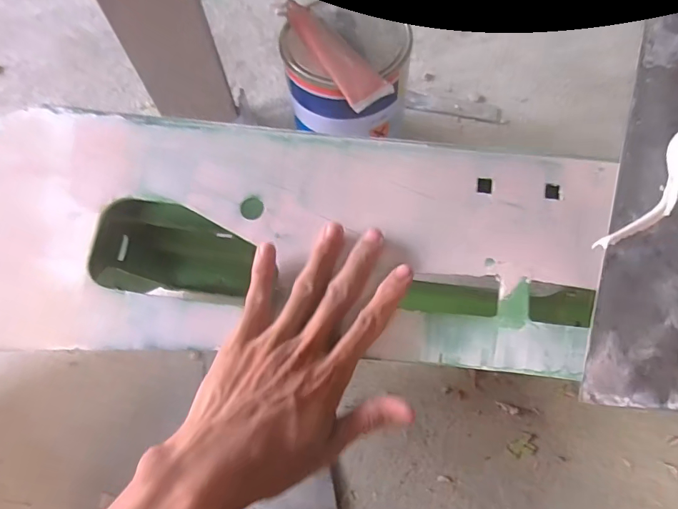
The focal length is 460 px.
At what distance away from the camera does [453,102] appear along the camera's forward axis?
0.79 metres

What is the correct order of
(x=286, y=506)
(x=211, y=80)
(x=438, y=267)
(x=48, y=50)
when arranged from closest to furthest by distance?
(x=438, y=267) → (x=286, y=506) → (x=211, y=80) → (x=48, y=50)

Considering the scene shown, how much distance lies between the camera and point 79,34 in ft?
3.30

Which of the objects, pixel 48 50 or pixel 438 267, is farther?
pixel 48 50

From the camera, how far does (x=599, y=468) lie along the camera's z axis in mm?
530

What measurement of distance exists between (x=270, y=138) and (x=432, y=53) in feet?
2.00

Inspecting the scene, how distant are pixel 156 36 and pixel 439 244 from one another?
0.43 metres

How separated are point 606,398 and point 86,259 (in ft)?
1.16

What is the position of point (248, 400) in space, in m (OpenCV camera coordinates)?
(-0.054, 0.088, 0.276)

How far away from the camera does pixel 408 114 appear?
2.566 feet

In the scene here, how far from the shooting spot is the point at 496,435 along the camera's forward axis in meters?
0.56

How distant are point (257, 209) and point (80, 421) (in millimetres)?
464

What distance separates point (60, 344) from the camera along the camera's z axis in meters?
0.34

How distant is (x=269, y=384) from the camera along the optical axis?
0.928 ft

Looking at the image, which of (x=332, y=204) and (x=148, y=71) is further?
(x=148, y=71)

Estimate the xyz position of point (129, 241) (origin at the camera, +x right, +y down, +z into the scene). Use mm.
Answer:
(-244, -15, 545)

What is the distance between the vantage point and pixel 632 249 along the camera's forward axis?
12.4 centimetres

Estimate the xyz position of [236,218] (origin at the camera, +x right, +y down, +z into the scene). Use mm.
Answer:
(-78, -27, 352)

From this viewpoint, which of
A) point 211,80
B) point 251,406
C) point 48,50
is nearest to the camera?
point 251,406

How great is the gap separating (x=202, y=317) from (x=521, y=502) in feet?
1.43

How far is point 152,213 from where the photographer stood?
1.548 ft

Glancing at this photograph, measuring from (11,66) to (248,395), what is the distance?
1.01 metres

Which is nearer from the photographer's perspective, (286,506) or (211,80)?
(286,506)
